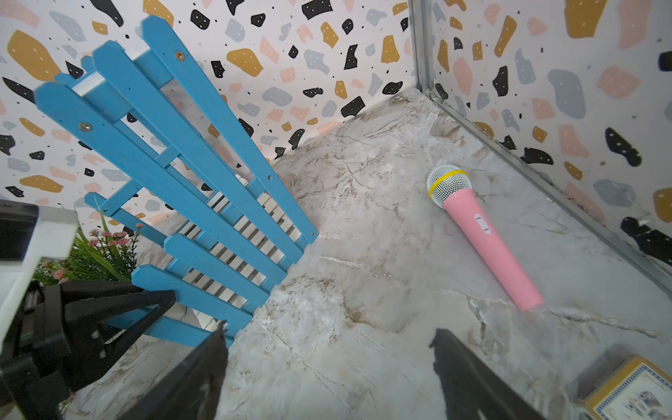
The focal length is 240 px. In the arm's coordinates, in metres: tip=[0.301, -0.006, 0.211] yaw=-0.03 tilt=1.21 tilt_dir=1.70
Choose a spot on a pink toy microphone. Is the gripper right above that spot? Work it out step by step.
Pink toy microphone: at (487, 240)
Going straight down, the gripper lands at: (406, 394)
Offset right in the image ~ 0.115 m
Offset up in the image ~ 0.122 m
Image right, in the arm's axes = (cos(yaw), sin(yaw)) = (cos(-0.03), sin(-0.03)) = (1.000, -0.030)
Image up, in the arm's axes = (-sin(yaw), cos(yaw)) = (0.030, 1.000)
Move = offset right * image right + offset up * image up = 0.115 * (1.000, -0.030) + 0.122 * (0.030, 1.000) = (0.119, 0.119) m
Target = tip + move = (0.301, -0.006) + (0.119, 0.119) = (0.420, 0.113) m
Distance to move = sqrt(0.119**2 + 0.119**2) = 0.168 m
Lined up (within 0.02 m)? 0.168 >= 0.02, so no
